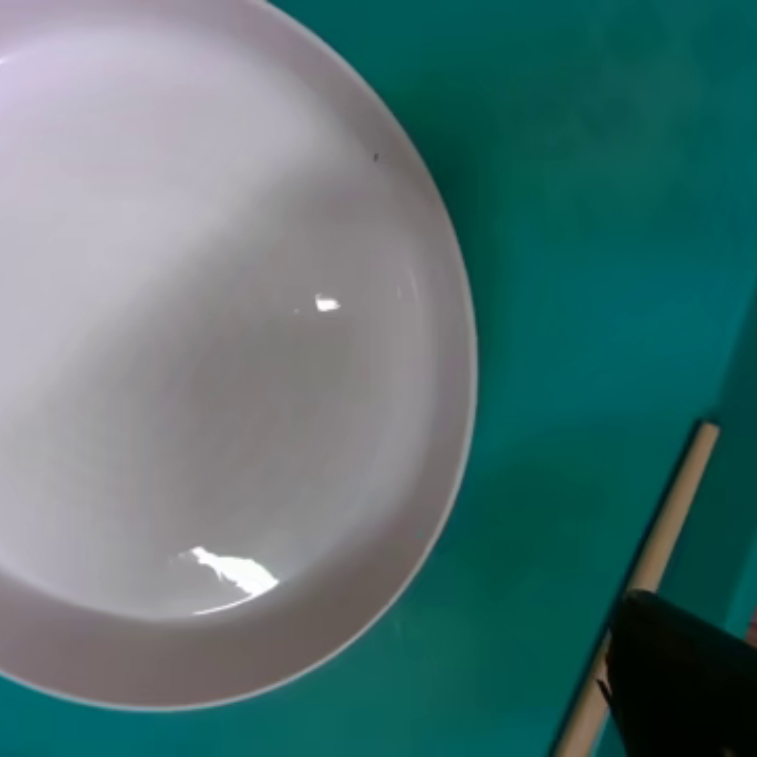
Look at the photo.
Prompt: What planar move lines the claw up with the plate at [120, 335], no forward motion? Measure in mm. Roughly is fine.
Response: Correction is 45 mm left and 4 mm up.

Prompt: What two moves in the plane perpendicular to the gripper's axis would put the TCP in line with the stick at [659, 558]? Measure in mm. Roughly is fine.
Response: Shift 92 mm right and 39 mm down.

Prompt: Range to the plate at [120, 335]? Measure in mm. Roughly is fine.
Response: It's roughly 186 mm from the lens.

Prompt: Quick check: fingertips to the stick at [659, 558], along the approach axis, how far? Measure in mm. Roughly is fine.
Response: Close to 62 mm.

